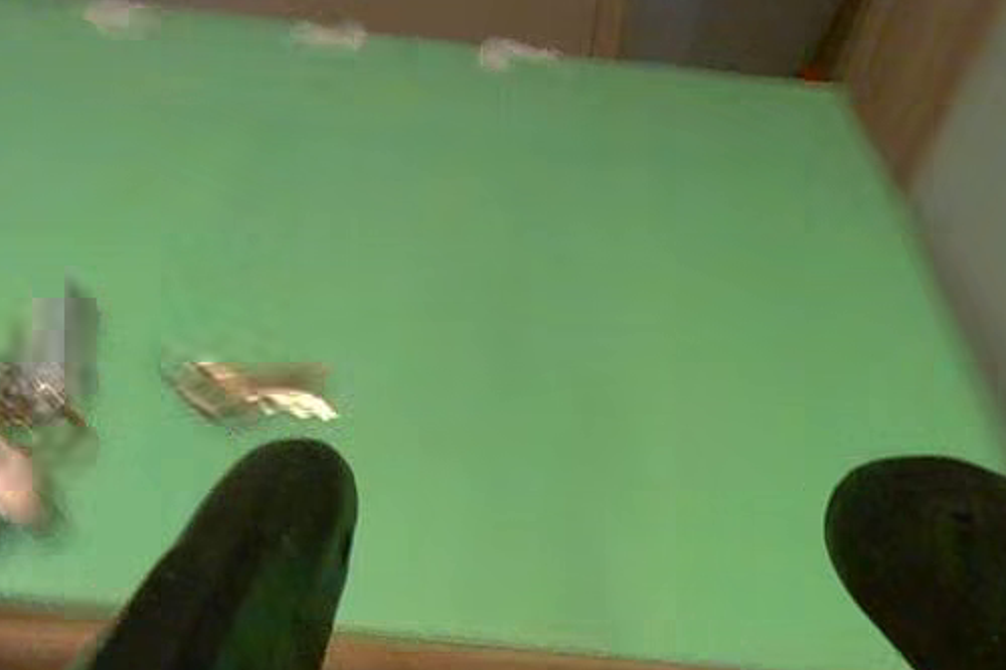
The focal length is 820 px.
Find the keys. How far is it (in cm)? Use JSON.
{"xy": [252, 387], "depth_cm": 30.4}
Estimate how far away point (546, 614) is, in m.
0.254
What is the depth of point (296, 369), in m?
0.314
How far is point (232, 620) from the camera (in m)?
0.067
